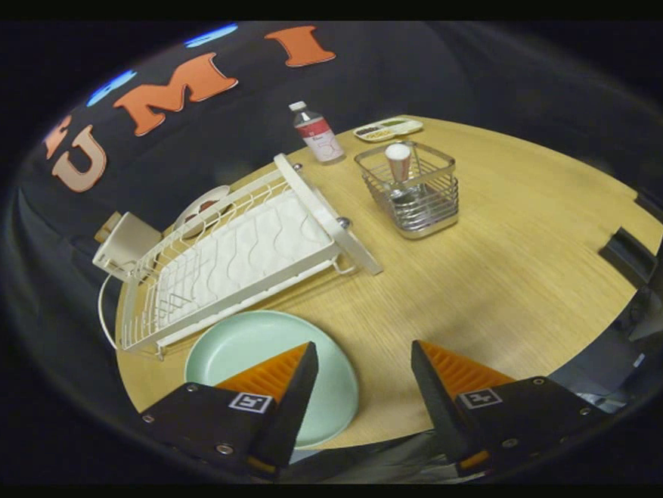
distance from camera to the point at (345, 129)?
The depth is 27.9 inches.

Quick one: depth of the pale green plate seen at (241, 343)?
The camera is 9.8 inches from the pale green plate seen at (241, 343).

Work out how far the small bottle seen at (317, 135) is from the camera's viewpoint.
Around 17.3 inches.

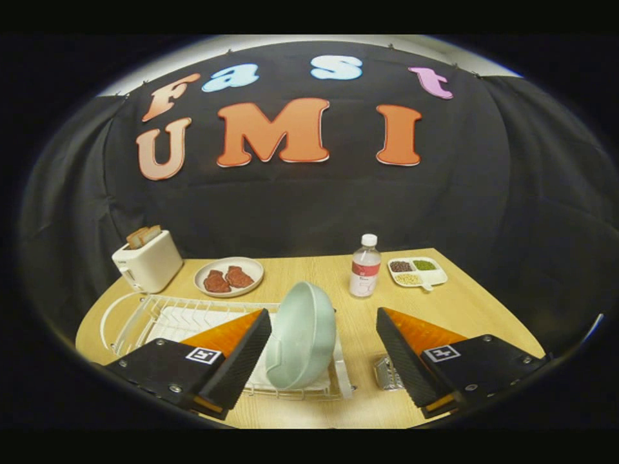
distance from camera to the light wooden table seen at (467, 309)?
The depth is 14.0 inches.

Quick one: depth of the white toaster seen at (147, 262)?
The camera is 16.9 inches from the white toaster seen at (147, 262).

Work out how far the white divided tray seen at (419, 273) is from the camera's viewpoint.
Around 19.6 inches.

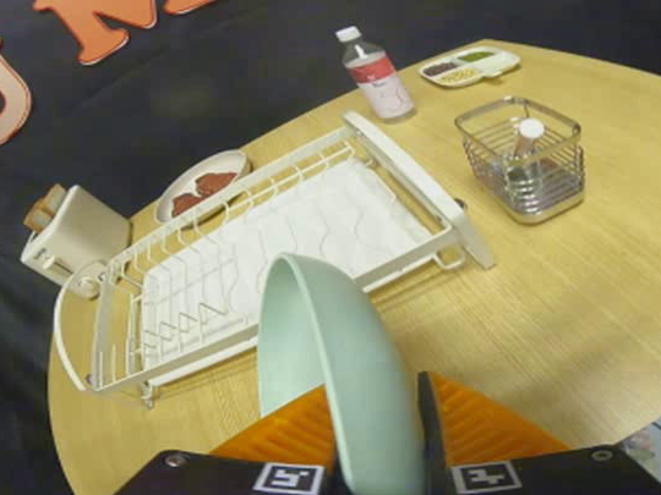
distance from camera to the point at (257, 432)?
The depth is 3.9 inches.

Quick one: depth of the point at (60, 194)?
The camera is 23.2 inches from the point at (60, 194).

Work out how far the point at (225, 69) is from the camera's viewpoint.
Around 27.3 inches.

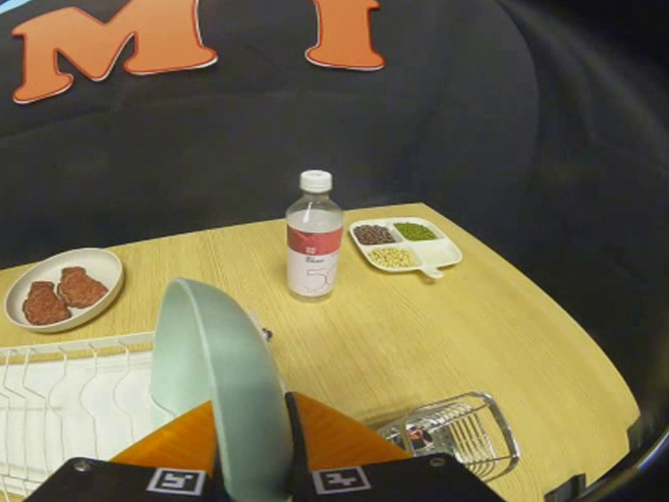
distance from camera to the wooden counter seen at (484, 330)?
The depth is 15.1 inches.

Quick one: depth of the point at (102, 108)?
The camera is 15.7 inches from the point at (102, 108).

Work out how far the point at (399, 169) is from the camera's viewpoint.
Around 26.6 inches.

